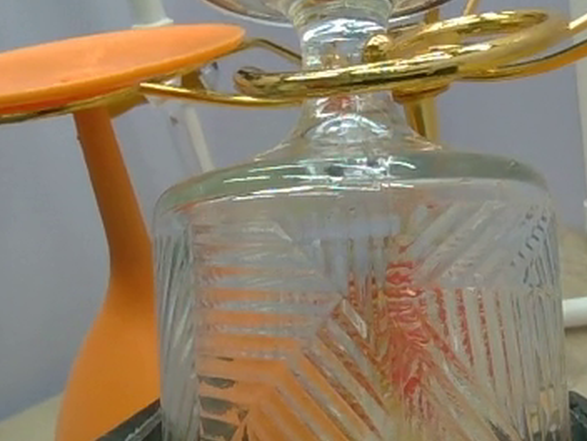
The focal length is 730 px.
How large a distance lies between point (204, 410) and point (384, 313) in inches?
1.11

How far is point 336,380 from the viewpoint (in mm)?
90

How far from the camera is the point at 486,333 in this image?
9.2 cm

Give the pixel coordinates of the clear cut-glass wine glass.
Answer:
(369,398)

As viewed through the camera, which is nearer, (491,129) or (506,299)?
(506,299)

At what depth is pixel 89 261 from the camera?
78.0 cm

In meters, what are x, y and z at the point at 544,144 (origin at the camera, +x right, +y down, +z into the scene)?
(0.296, -0.090, 0.828)

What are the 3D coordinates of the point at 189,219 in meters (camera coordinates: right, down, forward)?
(-0.014, 0.000, 0.100)

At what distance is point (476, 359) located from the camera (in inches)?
3.60

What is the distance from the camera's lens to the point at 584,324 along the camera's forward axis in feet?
2.015

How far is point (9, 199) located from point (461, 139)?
546 mm

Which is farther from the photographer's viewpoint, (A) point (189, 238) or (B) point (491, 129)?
(B) point (491, 129)

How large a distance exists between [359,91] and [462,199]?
23mm

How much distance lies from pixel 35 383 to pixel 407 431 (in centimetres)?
74.7

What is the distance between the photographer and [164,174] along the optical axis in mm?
811

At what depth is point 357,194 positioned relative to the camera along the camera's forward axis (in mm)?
91

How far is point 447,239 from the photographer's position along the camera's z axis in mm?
92
